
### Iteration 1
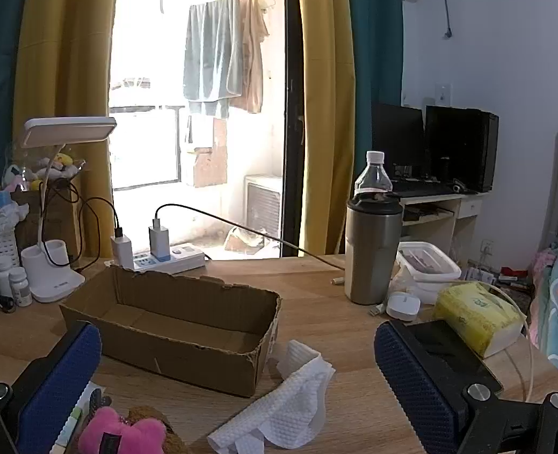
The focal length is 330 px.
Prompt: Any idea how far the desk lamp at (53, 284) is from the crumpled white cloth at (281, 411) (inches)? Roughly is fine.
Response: 18

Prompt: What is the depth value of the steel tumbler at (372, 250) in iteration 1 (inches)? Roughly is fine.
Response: 19


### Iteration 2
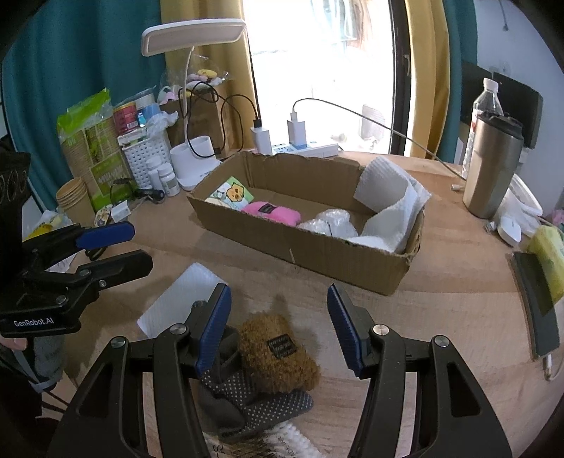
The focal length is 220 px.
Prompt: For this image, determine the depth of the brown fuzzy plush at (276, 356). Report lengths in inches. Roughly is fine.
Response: 5


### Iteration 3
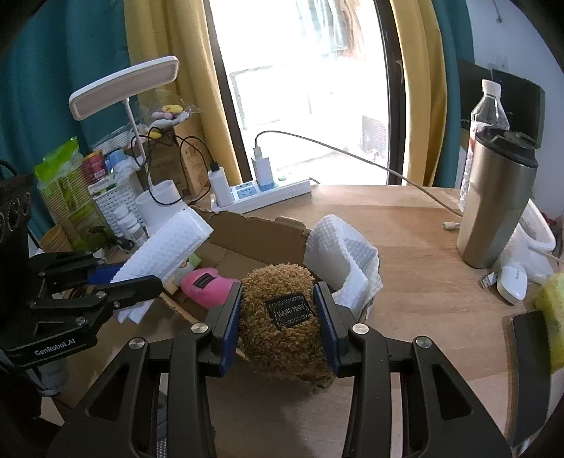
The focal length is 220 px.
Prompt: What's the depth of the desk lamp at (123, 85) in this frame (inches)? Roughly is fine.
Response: 7

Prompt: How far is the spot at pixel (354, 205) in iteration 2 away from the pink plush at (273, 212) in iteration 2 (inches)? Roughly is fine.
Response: 4

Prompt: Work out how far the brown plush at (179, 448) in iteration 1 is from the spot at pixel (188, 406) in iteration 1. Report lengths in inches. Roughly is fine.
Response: 3

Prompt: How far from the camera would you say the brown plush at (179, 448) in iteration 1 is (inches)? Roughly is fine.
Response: 9

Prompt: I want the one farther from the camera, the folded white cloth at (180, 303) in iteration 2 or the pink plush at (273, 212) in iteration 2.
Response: pink plush

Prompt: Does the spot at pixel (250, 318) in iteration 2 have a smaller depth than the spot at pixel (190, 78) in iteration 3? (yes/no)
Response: Yes.

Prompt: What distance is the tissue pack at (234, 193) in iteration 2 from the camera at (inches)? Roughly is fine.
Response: 11

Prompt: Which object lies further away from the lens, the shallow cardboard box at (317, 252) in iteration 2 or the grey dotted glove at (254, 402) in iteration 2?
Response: shallow cardboard box

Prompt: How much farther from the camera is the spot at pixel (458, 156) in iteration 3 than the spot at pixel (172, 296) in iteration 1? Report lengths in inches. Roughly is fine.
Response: 10

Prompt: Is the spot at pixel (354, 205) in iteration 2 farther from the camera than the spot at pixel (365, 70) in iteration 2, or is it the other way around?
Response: spot at pixel (365, 70) in iteration 2

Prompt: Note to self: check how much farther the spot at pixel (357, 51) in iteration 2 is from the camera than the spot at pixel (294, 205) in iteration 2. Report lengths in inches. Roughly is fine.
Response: 30

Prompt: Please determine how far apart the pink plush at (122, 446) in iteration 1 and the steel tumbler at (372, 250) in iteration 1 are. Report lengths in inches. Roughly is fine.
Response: 16

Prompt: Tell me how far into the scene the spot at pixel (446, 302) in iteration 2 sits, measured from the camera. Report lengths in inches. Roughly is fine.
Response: 7

